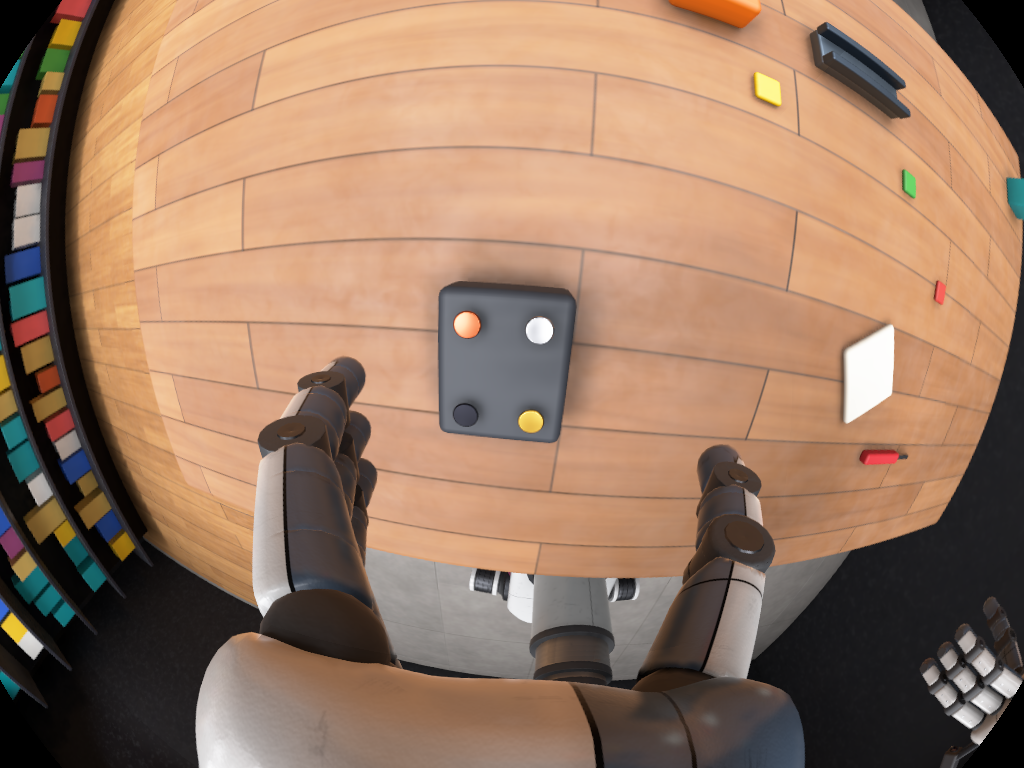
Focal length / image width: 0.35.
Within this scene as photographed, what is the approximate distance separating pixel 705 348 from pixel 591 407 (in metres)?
0.120

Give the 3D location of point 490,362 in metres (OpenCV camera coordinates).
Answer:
(-0.016, -0.016, 0.259)

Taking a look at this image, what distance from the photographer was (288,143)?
24.2 cm

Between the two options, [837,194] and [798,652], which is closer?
[837,194]

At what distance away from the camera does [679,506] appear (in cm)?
35.7

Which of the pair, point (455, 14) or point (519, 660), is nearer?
point (455, 14)

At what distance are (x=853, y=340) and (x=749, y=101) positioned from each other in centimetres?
27.4

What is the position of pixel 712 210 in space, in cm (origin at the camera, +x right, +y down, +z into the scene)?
(17.0, -14.7, 24.4)

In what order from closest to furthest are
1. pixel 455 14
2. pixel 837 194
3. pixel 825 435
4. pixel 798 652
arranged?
1. pixel 455 14
2. pixel 837 194
3. pixel 825 435
4. pixel 798 652

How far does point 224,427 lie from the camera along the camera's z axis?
37.5 cm

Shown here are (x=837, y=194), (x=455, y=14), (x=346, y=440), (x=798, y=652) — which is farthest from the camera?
(x=798, y=652)

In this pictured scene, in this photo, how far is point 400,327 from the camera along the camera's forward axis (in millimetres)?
306

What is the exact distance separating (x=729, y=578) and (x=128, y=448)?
11.707 ft

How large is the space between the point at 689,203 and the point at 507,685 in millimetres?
319

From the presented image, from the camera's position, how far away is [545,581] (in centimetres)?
64.9

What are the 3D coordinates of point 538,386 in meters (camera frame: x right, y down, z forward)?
(0.020, 0.002, 0.263)

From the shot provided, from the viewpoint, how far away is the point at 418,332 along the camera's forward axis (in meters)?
0.306

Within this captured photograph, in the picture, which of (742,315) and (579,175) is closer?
(579,175)

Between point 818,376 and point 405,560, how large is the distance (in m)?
1.799

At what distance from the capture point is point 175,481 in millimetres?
1646

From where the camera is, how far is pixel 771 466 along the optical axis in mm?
331

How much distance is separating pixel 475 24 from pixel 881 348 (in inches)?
21.12

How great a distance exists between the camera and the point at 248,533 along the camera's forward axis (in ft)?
5.554
